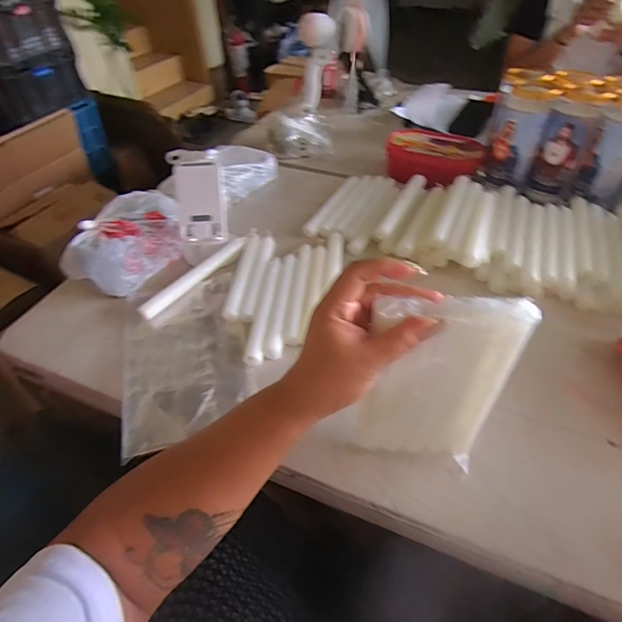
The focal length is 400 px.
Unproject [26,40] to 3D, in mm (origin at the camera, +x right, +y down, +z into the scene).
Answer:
(-1229, -1169, 1732)

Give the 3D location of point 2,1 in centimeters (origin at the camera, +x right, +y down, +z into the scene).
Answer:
(-133.6, -134.1, 173.4)

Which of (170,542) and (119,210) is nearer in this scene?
(170,542)

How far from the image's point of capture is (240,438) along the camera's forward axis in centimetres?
29.7

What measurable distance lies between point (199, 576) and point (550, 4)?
68.22 inches

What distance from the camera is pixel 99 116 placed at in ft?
6.585

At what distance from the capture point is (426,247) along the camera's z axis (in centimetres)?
61.1

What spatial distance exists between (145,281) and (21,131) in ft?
4.915

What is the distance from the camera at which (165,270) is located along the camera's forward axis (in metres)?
0.637

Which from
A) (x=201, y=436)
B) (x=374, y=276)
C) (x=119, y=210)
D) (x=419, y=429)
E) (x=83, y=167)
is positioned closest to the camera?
(x=374, y=276)

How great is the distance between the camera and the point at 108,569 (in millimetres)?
276

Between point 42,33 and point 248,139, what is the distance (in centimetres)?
147.4

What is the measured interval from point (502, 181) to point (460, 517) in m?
0.609

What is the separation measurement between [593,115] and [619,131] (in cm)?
4.7

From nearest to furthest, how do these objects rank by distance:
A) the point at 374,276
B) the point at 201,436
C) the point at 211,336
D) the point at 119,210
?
the point at 374,276, the point at 201,436, the point at 211,336, the point at 119,210

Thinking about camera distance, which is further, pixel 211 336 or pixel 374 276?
pixel 211 336

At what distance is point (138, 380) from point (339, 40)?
77.8 centimetres

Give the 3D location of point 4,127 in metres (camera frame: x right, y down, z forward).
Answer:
(-1.181, -0.705, 1.543)

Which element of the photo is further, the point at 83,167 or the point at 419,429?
the point at 83,167

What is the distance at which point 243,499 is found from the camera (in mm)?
304

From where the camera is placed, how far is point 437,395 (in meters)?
0.344

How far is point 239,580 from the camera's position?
0.483 metres

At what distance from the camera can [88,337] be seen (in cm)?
56.4
